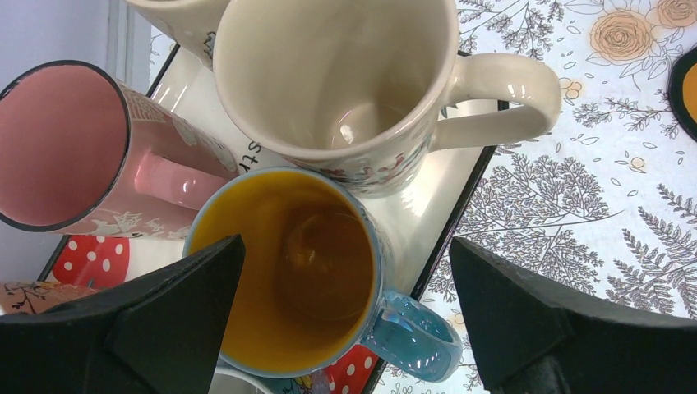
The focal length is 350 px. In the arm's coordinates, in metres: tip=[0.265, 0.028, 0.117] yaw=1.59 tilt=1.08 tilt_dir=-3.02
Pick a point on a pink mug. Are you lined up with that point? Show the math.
Pink mug: pixel (85, 192)
Spot straight below the gripper: (372, 256)
Error right in the image ≈ -0.162 m
Error up in the image ≈ 0.034 m
Image right, in the arm's axes = (cos(yaw), sin(yaw)) = (cos(1.59), sin(1.59)) = (-0.019, 1.000)
Image up, in the arm's axes = (-sin(yaw), cos(yaw)) = (-1.000, -0.019)
Move = error right * image right + error up * image up = -0.162 * (-0.019, 1.000) + 0.034 * (-1.000, -0.019) = (-0.031, -0.163) m
Target = tip + move = (0.265, 0.028) + (-0.031, -0.163) = (0.234, -0.135) m
Length of the move = sqrt((-0.031)^2 + (-0.163)^2) = 0.166 m
Lined up (within 0.02 m)? 0.166 >= 0.02, so no
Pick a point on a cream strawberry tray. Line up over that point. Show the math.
Cream strawberry tray: pixel (95, 262)
Spot straight below the gripper: (372, 256)
Error right in the image ≈ -0.225 m
Error up in the image ≈ -0.005 m
Image right, in the arm's axes = (cos(yaw), sin(yaw)) = (cos(1.59), sin(1.59)) = (-0.019, 1.000)
Image up, in the arm's axes = (-sin(yaw), cos(yaw)) = (-1.000, -0.019)
Move = error right * image right + error up * image up = -0.225 * (-0.019, 1.000) + (-0.005) * (-1.000, -0.019) = (0.009, -0.225) m
Target = tip + move = (0.265, 0.028) + (0.009, -0.225) = (0.274, -0.197) m
Length of the move = sqrt(0.009^2 + (-0.225)^2) = 0.225 m
Lined up to begin with (within 0.02 m)? 0.225 >= 0.02, so no
